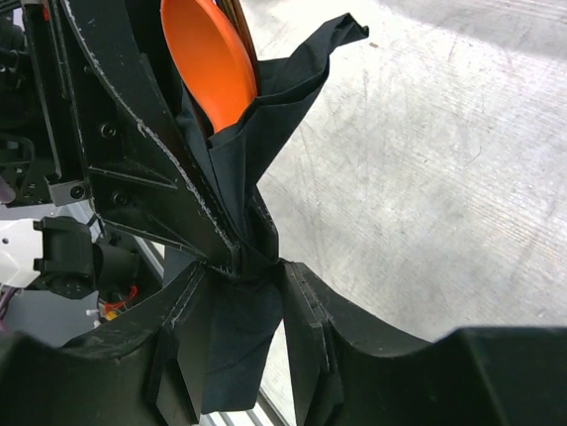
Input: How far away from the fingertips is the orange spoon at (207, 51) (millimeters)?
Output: 78 millimeters.
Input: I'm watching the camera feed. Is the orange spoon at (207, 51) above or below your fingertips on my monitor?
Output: Above.
